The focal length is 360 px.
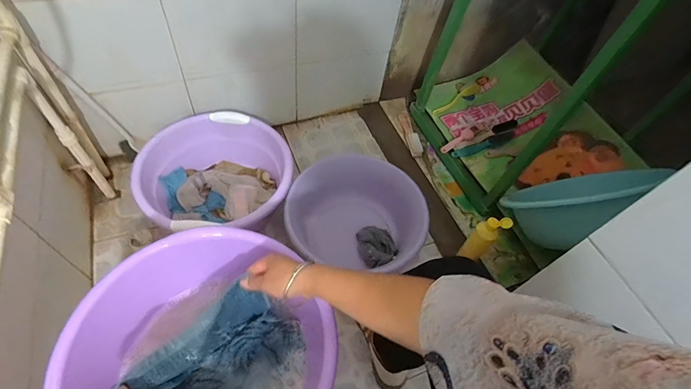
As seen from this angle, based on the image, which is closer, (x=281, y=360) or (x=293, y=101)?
(x=281, y=360)

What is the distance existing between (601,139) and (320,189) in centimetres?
88.1

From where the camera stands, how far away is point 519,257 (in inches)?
39.57

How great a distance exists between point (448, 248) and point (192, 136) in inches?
32.00

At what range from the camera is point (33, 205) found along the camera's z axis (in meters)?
0.725

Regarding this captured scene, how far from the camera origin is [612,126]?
1.073 m

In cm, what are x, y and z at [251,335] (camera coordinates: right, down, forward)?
(-15.5, 23.2, 60.0)

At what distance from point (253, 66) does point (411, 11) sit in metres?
0.503

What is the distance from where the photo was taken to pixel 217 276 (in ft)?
2.207

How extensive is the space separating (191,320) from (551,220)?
0.799 m

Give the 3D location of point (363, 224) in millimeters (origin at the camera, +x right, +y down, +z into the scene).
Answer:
(50, 85, 1030)

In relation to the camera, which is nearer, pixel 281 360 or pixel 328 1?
pixel 281 360

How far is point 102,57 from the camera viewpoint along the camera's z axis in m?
0.881

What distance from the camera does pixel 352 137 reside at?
123.3 centimetres

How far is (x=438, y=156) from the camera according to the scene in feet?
3.871

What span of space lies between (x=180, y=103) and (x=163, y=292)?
22.91 inches

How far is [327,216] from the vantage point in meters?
1.017

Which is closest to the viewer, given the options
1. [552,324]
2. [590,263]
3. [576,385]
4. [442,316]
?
[576,385]

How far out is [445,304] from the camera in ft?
1.168

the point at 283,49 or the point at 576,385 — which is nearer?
the point at 576,385

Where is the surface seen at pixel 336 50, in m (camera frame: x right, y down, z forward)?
(-0.030, -0.462, 1.168)

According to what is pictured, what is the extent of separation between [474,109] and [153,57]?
3.237 ft

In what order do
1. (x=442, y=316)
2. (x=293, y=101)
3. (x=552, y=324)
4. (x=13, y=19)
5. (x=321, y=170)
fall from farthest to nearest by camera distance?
(x=293, y=101) > (x=321, y=170) > (x=13, y=19) > (x=442, y=316) > (x=552, y=324)
